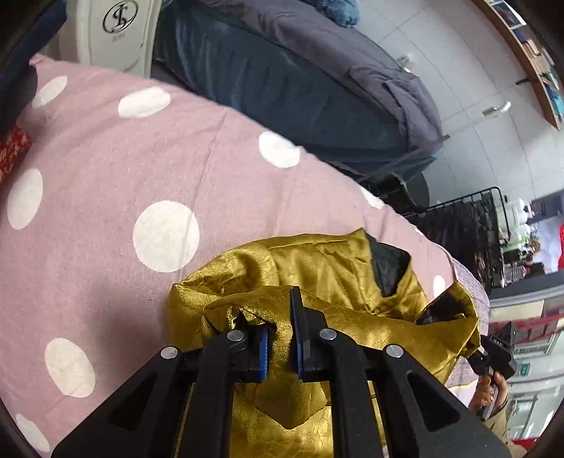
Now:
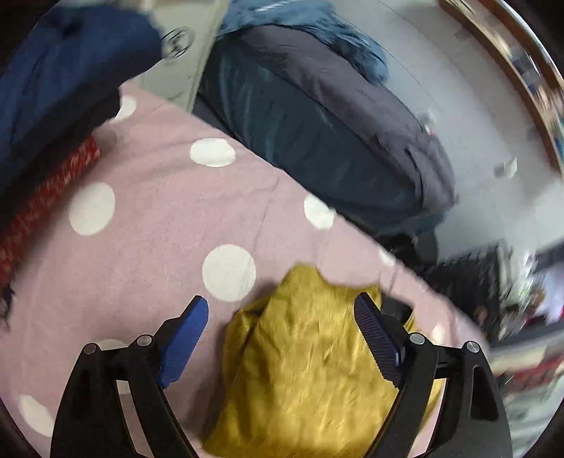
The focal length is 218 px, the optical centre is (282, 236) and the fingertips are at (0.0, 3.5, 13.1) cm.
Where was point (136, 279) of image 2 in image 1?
[67, 263]
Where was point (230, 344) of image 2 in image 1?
[176, 325]
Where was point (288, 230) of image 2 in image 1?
[239, 173]
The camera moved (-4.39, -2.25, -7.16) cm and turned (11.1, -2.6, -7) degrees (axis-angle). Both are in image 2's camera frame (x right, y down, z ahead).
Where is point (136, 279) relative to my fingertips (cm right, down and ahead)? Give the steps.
Same point in image 1: (67, 263)
Lens distortion: too large to triangulate
Depth ≈ 21.6 cm
Right of the camera ≈ -17.6 cm
Down from the camera ≈ 5.2 cm
Offset = (right, down, depth) − fingertips = (-17.6, 5.2, 21.6) − (0.0, 3.5, 13.1) = (-17.6, 1.7, 8.5) cm
Is that point where the fingertips would close? no
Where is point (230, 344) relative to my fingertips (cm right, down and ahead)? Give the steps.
Same point in image 1: (176, 325)
Lens distortion: too large to triangulate
Depth ≈ 21.3 cm
Right of the camera ≈ -5.8 cm
Down from the camera ≈ 11.8 cm
Offset = (right, down, depth) − fingertips = (-5.8, 11.8, 21.3) − (0.0, 3.5, 13.1) = (-5.8, 8.3, 8.2) cm
Is that point where the fingertips would close? no
